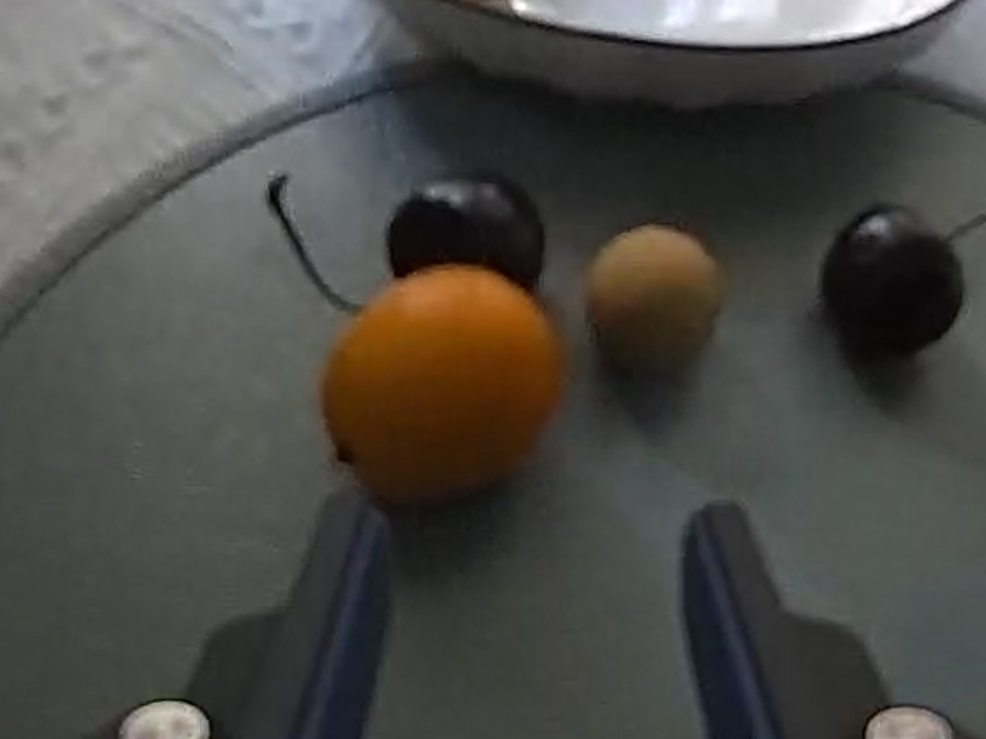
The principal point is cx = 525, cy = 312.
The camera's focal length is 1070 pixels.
Give me the signed offset of the brown kiwi from the camera along each of the axes x right, y up, z backward, in cm. 2.2, -0.4, -17.5
